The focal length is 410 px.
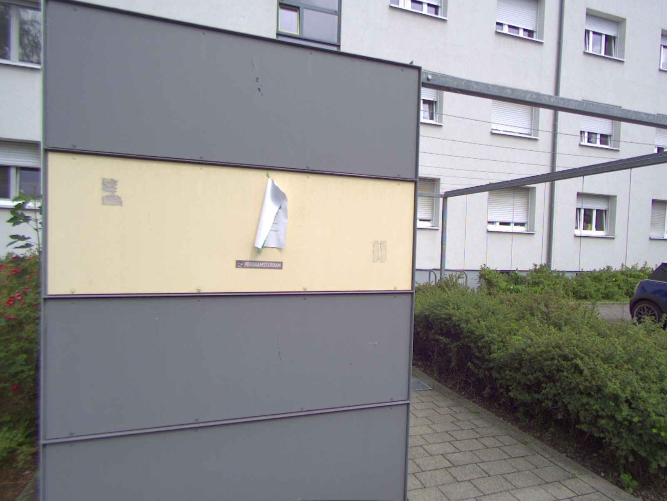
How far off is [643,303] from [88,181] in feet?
30.8

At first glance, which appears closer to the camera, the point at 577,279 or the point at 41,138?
the point at 41,138

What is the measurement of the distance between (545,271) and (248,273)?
11.8m

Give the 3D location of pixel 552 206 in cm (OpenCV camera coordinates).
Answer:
(695, -132, 1282)

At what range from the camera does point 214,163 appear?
1.72 meters

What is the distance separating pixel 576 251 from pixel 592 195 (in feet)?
6.69

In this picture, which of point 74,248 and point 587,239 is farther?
point 587,239

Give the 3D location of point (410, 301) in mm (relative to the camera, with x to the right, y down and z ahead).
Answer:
(1022, 645, 5416)

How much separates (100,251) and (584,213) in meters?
16.9

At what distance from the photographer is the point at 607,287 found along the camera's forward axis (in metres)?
11.5

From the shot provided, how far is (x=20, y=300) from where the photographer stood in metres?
3.28

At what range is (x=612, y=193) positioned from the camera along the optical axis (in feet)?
44.6

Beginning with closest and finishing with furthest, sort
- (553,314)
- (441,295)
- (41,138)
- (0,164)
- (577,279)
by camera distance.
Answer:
1. (41,138)
2. (553,314)
3. (441,295)
4. (0,164)
5. (577,279)

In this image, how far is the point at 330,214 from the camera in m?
1.95

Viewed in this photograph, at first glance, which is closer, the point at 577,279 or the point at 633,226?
the point at 577,279

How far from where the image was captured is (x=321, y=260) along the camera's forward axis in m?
1.94

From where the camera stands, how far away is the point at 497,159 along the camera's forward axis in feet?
39.7

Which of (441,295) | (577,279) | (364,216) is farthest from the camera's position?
(577,279)

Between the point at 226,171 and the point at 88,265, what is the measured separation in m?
0.66

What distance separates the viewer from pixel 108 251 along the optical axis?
169 centimetres

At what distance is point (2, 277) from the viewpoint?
3.79 m

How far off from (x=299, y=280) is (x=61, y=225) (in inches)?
37.7

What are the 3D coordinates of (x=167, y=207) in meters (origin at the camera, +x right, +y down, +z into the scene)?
(-0.66, -0.16, 1.67)
